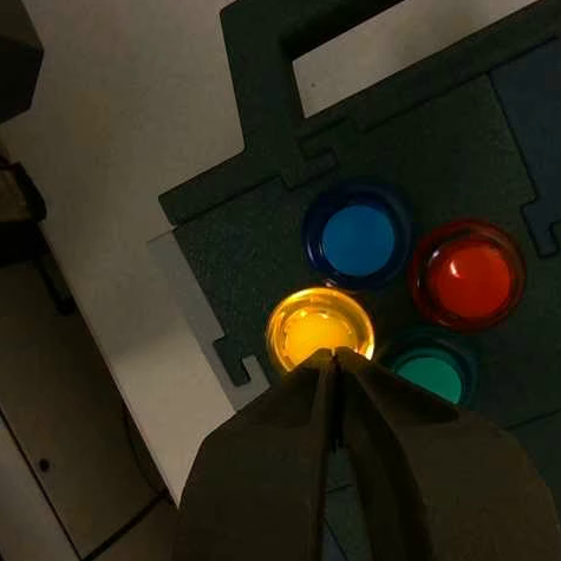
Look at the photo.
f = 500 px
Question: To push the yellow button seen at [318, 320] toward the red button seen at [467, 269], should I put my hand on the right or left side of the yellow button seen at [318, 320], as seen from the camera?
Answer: left

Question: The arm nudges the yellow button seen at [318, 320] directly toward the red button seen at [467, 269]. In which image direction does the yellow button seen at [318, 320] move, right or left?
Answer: right

